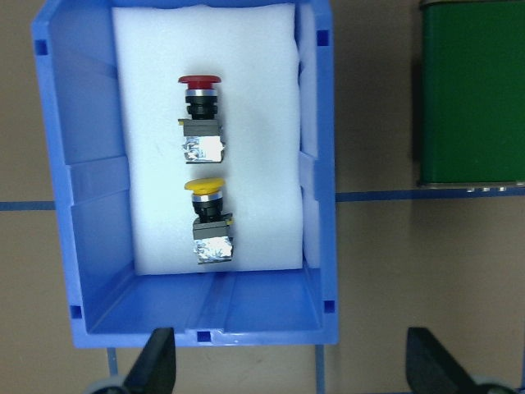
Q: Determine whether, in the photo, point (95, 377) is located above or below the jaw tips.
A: below
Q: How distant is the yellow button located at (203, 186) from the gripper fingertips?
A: ~21.1 cm
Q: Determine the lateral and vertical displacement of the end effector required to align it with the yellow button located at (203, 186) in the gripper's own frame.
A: left: 7.0 cm, up: 4.7 cm
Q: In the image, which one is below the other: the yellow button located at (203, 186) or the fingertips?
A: the fingertips
